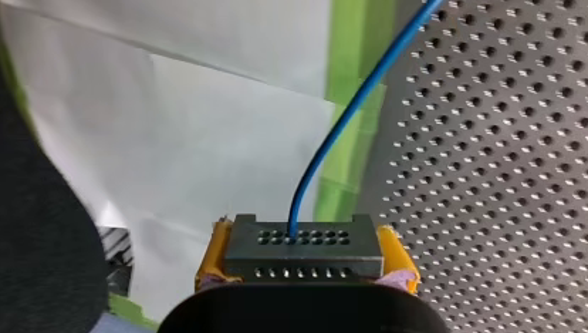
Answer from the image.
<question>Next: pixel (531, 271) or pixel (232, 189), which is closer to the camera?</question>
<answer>Pixel (531, 271)</answer>
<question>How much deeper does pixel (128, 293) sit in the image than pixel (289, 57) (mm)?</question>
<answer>298 millimetres</answer>
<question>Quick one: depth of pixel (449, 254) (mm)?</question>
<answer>422 millimetres</answer>
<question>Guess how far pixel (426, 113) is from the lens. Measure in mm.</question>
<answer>361 millimetres</answer>
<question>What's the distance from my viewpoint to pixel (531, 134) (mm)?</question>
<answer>342 millimetres</answer>
